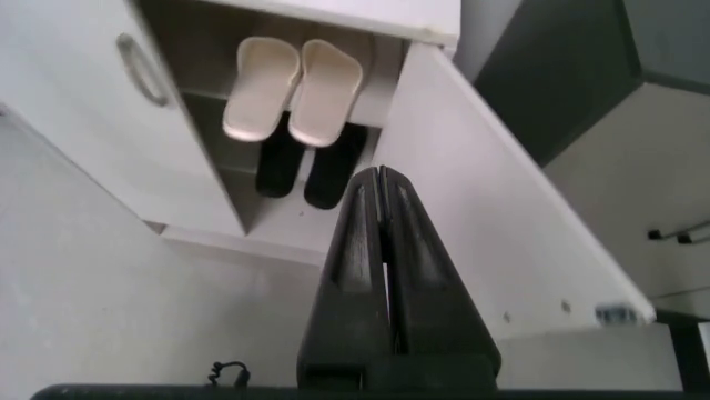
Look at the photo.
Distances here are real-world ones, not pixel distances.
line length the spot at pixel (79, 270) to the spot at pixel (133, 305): 183 millimeters.
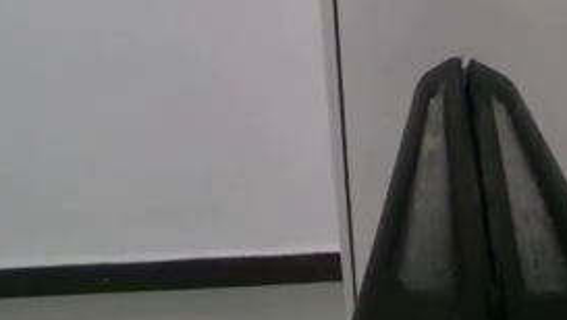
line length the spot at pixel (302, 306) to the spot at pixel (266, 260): 91 millimeters.
